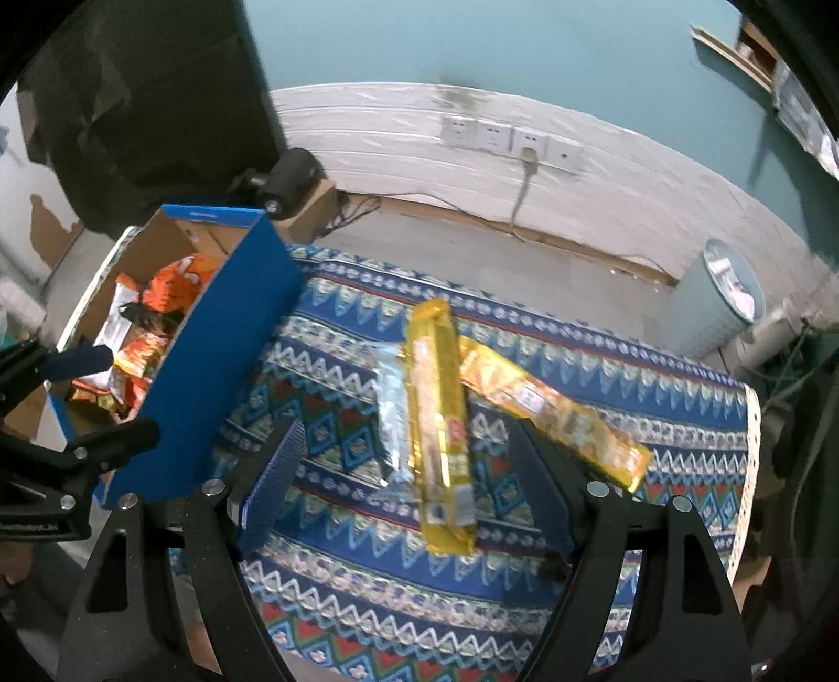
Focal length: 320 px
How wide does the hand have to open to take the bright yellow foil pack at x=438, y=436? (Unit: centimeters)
About 4.7 centimeters
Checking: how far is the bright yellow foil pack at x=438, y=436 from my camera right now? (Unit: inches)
About 9.5 inches
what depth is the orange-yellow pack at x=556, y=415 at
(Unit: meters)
About 0.255 meters
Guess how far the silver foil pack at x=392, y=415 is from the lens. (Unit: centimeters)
About 26.8 centimeters
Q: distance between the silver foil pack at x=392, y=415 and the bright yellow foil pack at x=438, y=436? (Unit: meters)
About 0.046 meters
